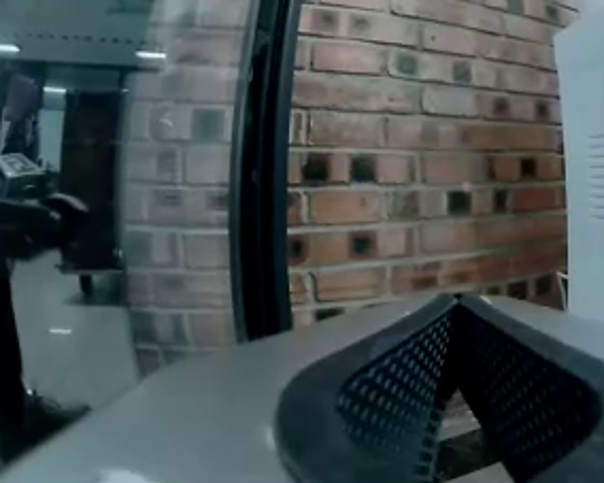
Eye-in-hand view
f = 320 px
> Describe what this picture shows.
Two dark gripper fingers with a mesh pattern reach over a pale surface, with a brick wall, a dark-framed glass pane and part of a white object with slots behind them.
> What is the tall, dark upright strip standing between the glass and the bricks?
It is the dark frame at the edge of the glass pane.
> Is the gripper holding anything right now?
No object can be clearly seen held between the gripper's fingers.
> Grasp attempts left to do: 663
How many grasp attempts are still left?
663 grasp attempts
> Does the spot at pixel <330, 41> appear deeper in the image than the spot at pixel <477, 409>?
yes
